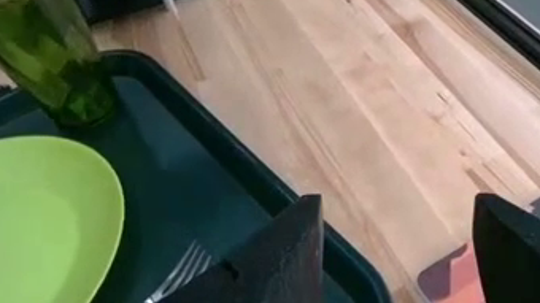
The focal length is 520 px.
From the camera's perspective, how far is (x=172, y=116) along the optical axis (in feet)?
1.724

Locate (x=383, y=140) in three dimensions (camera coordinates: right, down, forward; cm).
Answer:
(10.3, -1.0, 45.8)

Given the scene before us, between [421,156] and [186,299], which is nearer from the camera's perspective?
[186,299]

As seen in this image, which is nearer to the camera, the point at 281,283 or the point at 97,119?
the point at 281,283

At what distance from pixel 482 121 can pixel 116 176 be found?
322 mm

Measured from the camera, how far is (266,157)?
18.45 inches

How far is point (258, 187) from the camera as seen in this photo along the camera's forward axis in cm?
43.6

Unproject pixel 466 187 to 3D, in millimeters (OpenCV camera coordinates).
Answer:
(162, 30, 408)

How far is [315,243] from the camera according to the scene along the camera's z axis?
87 millimetres

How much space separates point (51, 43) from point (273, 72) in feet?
0.676

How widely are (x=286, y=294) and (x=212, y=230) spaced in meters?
0.362

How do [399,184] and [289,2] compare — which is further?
[289,2]

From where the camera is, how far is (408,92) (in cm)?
49.3

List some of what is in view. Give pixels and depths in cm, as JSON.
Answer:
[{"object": "translucent green cup", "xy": [21, 30], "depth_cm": 42.3}]

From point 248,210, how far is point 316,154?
0.079 metres

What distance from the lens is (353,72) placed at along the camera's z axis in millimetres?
526

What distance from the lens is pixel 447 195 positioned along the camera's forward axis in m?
0.407

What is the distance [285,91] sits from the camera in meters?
0.525
